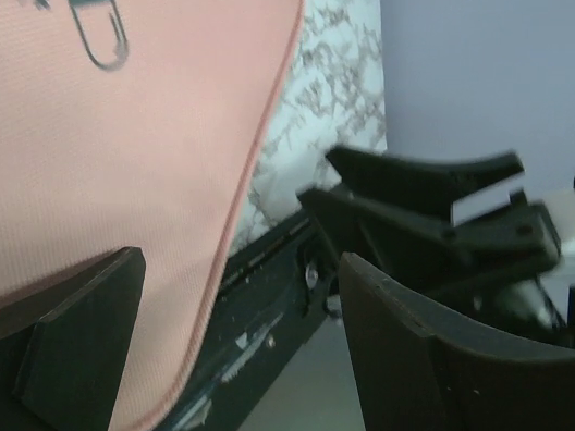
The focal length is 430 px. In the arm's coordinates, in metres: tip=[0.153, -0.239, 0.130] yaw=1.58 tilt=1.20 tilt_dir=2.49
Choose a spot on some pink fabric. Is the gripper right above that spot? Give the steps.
Pink fabric: pixel (53, 157)
Going straight down, the gripper lands at: (172, 257)
Offset right in the picture ≈ -0.050 m
Offset up in the picture ≈ 0.035 m
Picture right, in the arm's axes = (cos(yaw), sin(yaw)) = (cos(1.58), sin(1.58)) = (-0.009, 1.000)
Picture up, in the arm's axes = (-sin(yaw), cos(yaw)) = (-1.000, -0.009)
Move = offset right × picture right + offset up × picture up = -0.050 × (-0.009, 1.000) + 0.035 × (-1.000, -0.009) = (-0.035, -0.050) m
New position = tip + move = (0.153, -0.239) + (-0.035, -0.050) = (0.118, -0.289) m
Length of the move = √((-0.035)² + (-0.050)²) = 0.061 m
Lined up (within 0.02 m)? 0.061 ≥ 0.02, so no
